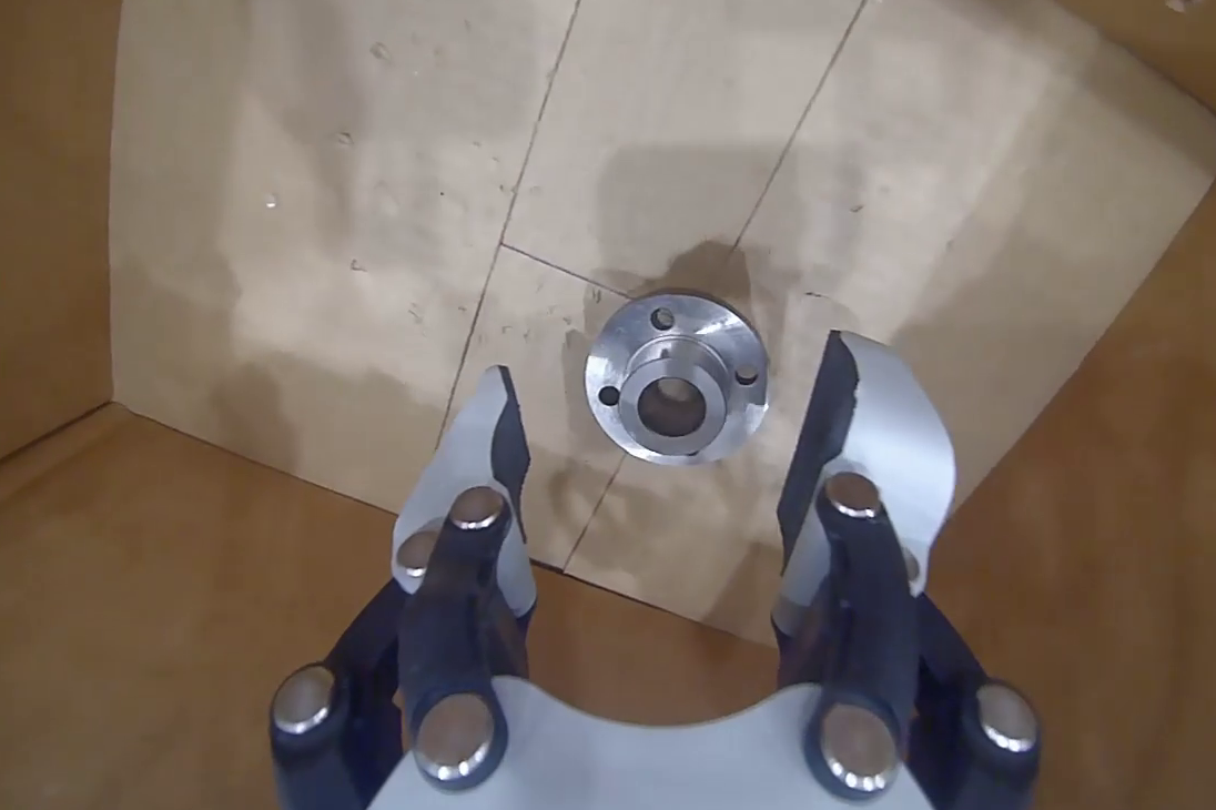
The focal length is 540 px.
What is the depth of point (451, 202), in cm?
14.6
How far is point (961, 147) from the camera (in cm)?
13.5
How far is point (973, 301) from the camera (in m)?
0.150
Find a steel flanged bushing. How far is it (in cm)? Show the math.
Position in the image: (676, 370)
Endpoints: (585, 378), (767, 378)
Size in pixels = 767 - 585 = 182 px
True size ~ 5.3 cm
Depth = focal length * true size / size in pixels = 540 * 5.3 / 182 = 15.7 cm
